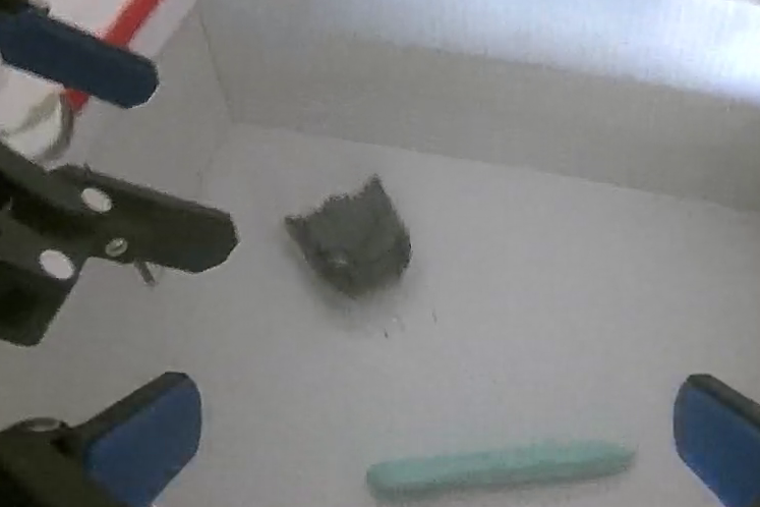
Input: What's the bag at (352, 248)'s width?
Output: 0.043 m
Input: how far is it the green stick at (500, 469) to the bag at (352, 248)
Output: 0.103 m
